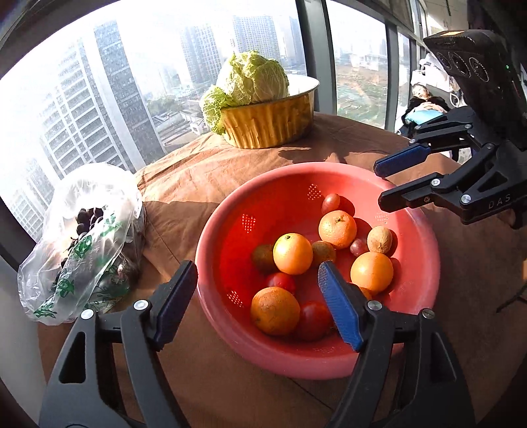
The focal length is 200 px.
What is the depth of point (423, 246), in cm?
11.9
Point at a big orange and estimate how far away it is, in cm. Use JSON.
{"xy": [292, 253], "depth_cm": 16.0}
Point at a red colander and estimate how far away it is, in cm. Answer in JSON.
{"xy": [425, 262], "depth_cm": 10.9}
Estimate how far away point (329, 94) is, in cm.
66.4
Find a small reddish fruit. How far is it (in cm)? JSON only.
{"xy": [330, 202], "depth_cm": 20.1}
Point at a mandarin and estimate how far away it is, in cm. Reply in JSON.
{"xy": [337, 228], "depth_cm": 17.8}
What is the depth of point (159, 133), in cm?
49.0
